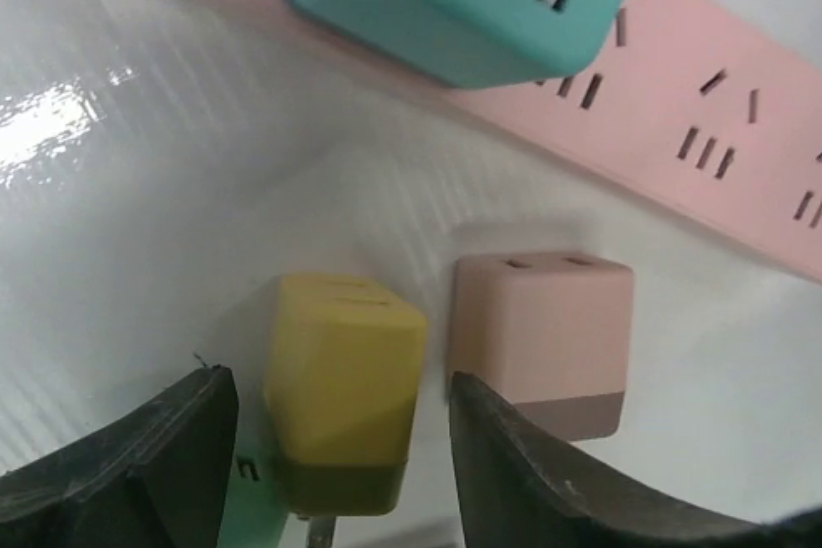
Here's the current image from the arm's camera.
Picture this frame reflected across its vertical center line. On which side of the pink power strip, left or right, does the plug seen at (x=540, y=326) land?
Right.
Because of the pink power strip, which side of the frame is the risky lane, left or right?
Right.
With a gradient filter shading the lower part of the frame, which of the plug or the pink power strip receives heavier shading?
The plug.
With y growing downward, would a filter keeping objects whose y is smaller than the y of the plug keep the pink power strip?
Yes.
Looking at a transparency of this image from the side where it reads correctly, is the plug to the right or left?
Right.
